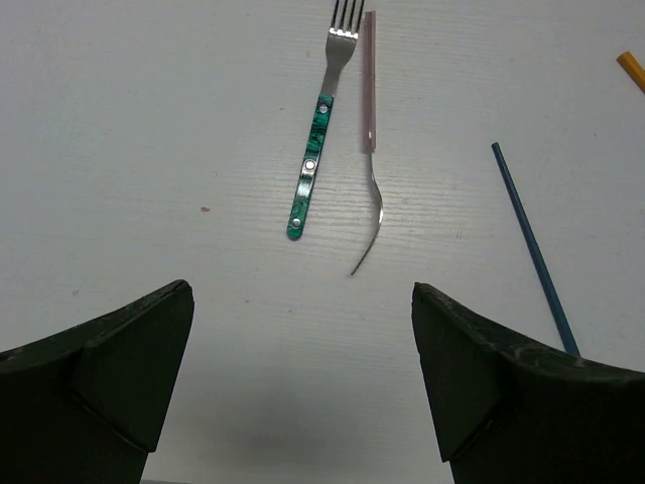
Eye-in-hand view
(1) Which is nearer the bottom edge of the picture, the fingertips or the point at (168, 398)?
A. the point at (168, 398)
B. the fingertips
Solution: A
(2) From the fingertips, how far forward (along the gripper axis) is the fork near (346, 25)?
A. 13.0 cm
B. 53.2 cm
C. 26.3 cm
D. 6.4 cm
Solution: C
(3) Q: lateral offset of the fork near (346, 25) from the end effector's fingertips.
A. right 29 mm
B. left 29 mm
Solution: A
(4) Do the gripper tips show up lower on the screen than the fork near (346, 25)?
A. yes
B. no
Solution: A
